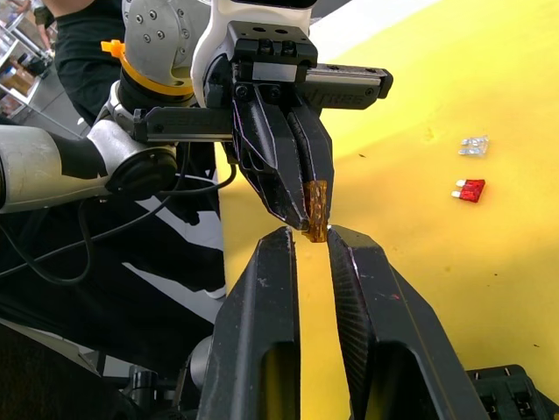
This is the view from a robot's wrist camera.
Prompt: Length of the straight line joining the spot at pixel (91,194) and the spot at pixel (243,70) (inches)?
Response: About 7.8 inches apart.

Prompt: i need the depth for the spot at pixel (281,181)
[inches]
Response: 4.0 inches, roughly.

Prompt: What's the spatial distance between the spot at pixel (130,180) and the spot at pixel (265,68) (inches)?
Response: 7.2 inches

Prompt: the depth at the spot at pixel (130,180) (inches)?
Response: Depth: 10.8 inches.

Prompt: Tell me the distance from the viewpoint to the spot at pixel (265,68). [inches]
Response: I'd say 5.3 inches.

